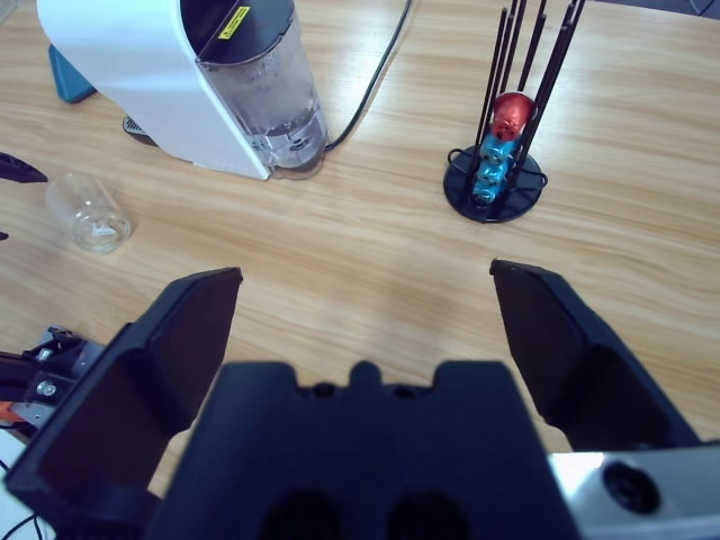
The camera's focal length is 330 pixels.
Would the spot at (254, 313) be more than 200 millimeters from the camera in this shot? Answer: yes
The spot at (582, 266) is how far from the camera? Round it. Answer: roughly 35 centimeters
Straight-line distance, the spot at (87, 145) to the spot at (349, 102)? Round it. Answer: roughly 43 centimeters
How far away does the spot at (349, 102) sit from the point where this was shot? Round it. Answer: roughly 48 centimeters
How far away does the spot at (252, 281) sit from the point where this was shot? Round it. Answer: roughly 40 centimeters
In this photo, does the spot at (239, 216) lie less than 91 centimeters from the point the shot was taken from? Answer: yes
